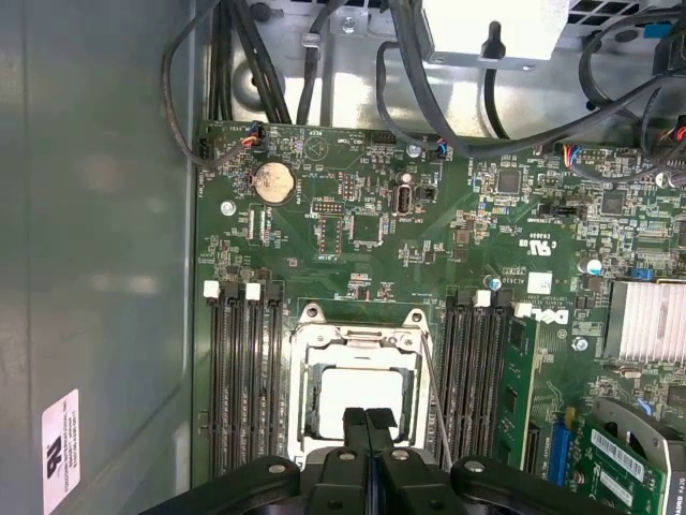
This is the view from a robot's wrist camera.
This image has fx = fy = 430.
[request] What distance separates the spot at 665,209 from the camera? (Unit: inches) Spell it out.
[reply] nine inches
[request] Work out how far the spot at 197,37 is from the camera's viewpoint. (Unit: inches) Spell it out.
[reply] eight inches
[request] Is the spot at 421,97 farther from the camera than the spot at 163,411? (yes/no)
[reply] no
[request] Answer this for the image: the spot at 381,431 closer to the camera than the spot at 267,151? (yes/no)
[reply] yes
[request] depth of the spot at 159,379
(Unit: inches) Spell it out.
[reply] seven inches
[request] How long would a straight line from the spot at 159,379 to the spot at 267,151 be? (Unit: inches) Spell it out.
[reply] five inches
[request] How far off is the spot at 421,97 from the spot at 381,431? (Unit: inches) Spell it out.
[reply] five inches
